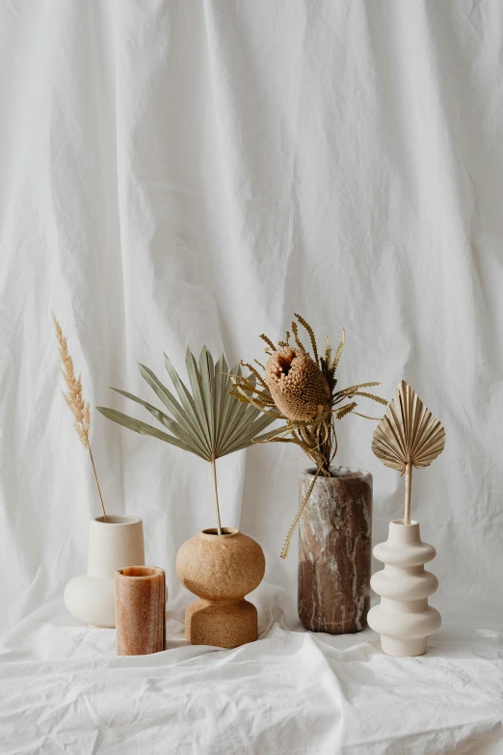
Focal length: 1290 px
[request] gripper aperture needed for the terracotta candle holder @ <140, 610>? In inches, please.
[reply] 2.3 in
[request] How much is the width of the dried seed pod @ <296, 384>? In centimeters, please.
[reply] 6.5 cm
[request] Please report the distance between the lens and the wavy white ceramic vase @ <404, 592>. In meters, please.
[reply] 1.504 m
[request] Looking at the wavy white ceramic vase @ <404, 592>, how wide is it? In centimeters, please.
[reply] 7.0 cm
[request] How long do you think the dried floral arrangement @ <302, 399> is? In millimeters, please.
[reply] 291 mm
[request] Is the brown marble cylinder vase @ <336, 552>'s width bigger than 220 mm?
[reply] Nope
